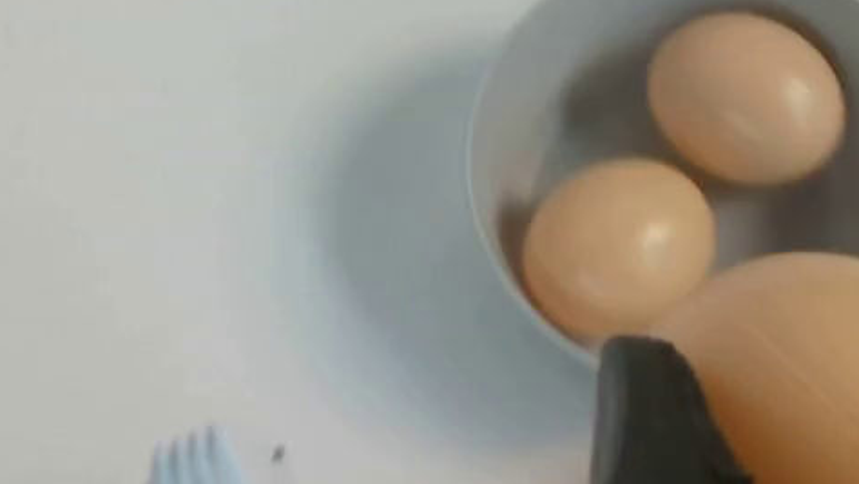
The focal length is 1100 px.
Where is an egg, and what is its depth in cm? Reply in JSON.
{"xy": [743, 96], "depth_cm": 29.6}
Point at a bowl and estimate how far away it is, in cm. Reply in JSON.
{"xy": [562, 106], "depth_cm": 33.0}
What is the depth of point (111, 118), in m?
0.37
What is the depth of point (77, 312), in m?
0.34
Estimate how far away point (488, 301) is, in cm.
33.0
